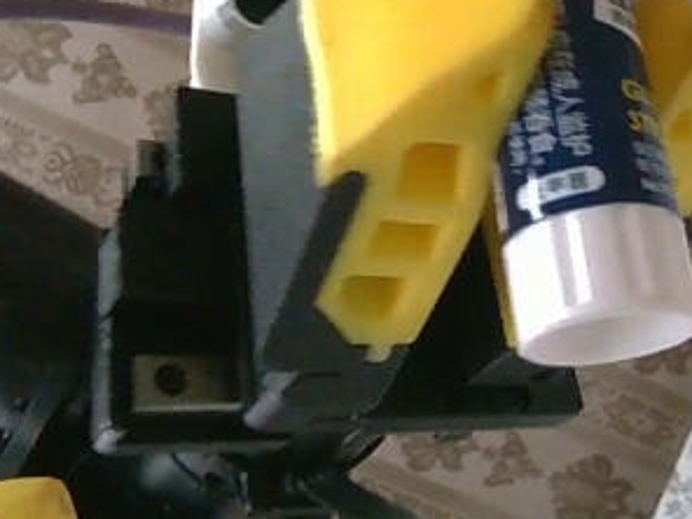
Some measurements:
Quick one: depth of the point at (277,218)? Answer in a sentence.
In camera coordinates, the point at (277,218) has a depth of 137 millimeters.
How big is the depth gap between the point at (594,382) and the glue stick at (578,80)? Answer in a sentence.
The extra depth of the point at (594,382) over the glue stick at (578,80) is 607 millimeters.
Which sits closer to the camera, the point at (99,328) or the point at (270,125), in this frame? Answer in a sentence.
For the point at (99,328) versus the point at (270,125), closer to the camera is the point at (270,125).
